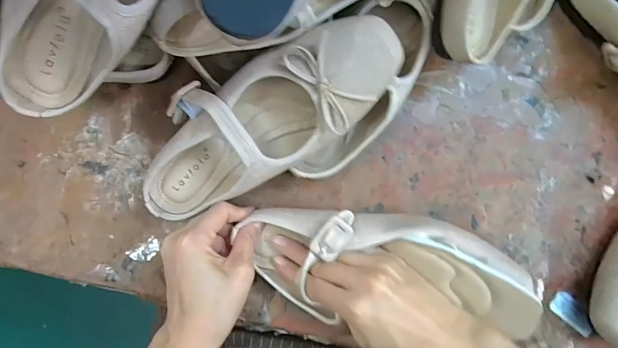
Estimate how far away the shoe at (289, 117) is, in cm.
30.4
